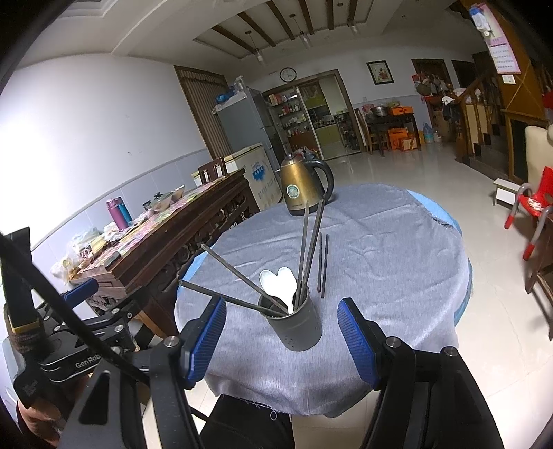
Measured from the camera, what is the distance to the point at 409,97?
10.545ft

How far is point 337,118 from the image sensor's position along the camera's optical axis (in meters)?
4.331

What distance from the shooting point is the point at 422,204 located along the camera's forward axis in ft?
1.824

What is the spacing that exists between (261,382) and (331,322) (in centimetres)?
16.4

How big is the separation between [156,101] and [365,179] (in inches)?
113.44

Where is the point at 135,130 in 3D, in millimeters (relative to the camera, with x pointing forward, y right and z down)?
(1494, -1418, -1107)

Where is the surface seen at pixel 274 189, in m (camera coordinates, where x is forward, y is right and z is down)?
(2.878, -0.086, -0.754)

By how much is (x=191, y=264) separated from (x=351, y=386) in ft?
2.277

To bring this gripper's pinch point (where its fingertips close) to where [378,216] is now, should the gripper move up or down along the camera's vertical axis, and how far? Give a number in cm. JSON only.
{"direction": "up", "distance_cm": 12.0}

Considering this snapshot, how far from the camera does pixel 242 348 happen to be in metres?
0.374

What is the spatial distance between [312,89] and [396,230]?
197.67 inches

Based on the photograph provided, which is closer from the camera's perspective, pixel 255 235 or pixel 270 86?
pixel 255 235

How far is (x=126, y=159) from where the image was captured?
141.8 centimetres

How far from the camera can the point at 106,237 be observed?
1.014m

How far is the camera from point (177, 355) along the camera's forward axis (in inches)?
2.89

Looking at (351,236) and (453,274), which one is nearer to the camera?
(453,274)

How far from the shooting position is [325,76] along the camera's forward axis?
3.540 metres

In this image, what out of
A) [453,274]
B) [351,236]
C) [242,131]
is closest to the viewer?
[453,274]

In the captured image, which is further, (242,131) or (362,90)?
(362,90)

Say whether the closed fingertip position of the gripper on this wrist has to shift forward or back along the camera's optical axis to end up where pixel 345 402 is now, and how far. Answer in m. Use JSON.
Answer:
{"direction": "forward", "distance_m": 0.127}

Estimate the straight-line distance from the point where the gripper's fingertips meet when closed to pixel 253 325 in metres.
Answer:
0.325

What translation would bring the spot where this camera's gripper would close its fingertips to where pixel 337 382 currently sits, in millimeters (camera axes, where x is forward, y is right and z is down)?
(130, 83, 169)

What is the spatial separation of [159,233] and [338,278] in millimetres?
593

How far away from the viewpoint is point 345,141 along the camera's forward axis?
4.595 metres

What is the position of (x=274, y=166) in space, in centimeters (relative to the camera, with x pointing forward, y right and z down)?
(307.5, -8.4, -116.6)

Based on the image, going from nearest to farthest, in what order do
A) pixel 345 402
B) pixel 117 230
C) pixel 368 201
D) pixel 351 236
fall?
1. pixel 345 402
2. pixel 351 236
3. pixel 368 201
4. pixel 117 230

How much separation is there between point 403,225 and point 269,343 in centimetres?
45.4
